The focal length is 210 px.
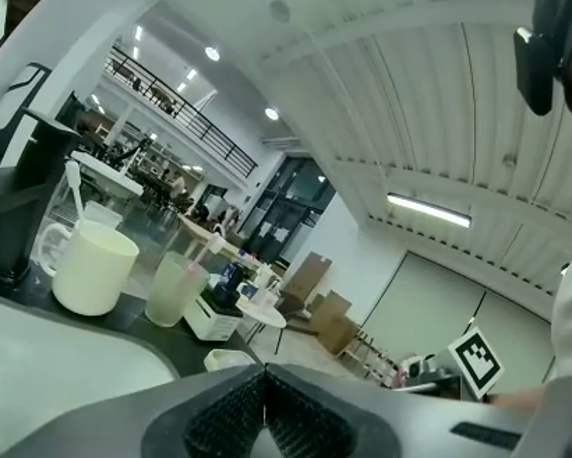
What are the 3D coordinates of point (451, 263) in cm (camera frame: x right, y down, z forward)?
(315.8, 54.5, 350.7)

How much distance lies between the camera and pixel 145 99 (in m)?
5.438

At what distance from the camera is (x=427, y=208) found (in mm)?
2539

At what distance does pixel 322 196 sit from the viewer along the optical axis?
6.365 m

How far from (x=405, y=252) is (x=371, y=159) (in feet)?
7.193

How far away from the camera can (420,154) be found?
7.543ft

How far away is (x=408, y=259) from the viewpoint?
13.468ft

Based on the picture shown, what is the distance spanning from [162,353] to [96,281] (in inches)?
4.80

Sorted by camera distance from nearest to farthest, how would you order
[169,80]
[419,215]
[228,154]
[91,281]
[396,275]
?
1. [91,281]
2. [419,215]
3. [396,275]
4. [169,80]
5. [228,154]

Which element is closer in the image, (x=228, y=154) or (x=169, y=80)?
(x=169, y=80)

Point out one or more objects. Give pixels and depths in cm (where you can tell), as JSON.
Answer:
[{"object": "cream mug", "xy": [95, 270], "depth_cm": 16.8}, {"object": "black faucet", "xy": [18, 201]}]

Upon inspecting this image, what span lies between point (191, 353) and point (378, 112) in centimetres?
269.1

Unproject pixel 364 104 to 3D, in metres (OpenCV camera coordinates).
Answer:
(0.879, -1.388, 2.180)

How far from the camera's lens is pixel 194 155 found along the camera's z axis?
22.823ft

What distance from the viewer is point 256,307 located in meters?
0.993

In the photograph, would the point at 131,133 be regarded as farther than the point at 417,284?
Yes

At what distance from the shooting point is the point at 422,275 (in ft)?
12.499

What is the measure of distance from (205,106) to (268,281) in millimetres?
7741
